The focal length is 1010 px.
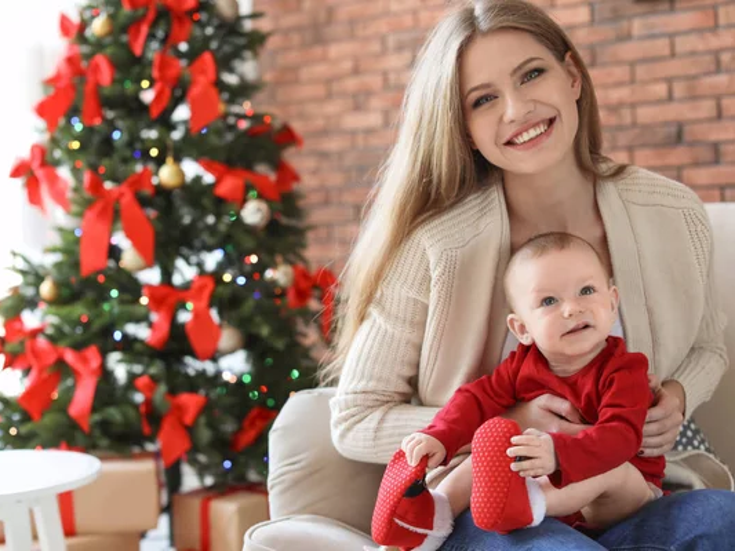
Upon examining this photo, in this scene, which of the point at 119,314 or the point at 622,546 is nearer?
the point at 622,546

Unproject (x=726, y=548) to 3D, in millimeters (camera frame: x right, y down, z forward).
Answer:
(473, 361, 1335)

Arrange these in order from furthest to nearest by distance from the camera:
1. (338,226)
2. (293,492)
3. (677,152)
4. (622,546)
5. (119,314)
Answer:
(338,226)
(677,152)
(119,314)
(293,492)
(622,546)

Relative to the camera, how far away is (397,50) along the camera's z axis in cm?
436

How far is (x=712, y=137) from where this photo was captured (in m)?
3.69

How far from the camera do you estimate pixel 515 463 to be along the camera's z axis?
1.32 meters

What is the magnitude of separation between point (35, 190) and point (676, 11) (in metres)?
2.36

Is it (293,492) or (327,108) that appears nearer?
(293,492)

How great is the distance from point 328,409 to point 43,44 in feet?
7.28

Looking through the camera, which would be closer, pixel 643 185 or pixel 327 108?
pixel 643 185

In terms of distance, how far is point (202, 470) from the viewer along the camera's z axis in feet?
9.40

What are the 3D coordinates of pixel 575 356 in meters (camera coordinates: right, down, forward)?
(0.32, 0.12, 1.53)

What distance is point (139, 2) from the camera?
2.79 m

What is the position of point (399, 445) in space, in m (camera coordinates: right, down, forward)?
(0.05, 0.29, 1.71)

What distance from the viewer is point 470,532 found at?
1.47 metres

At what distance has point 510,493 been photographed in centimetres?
132

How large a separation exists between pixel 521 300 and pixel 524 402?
17 cm

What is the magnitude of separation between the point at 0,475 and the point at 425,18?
2863mm

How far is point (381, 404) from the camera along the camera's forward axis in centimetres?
179

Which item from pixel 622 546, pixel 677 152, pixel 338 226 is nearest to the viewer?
pixel 622 546

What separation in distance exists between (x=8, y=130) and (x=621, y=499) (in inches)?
104

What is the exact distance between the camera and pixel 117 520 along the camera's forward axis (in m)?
2.62

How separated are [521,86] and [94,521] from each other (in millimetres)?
1637
